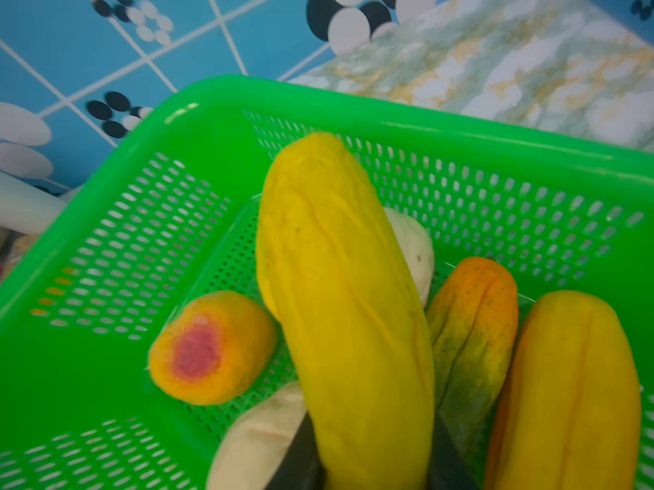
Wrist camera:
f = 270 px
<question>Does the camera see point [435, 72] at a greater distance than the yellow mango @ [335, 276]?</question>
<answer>yes</answer>
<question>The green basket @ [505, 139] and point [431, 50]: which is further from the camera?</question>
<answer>My answer is point [431, 50].</answer>
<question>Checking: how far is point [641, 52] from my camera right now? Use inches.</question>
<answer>Close to 8.5 in.</answer>
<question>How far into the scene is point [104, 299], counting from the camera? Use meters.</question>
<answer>Somewhere near 0.228 m.</answer>
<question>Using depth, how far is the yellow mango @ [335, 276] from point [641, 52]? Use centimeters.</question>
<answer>About 36.7 cm.</answer>
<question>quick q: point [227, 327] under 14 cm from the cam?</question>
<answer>no</answer>
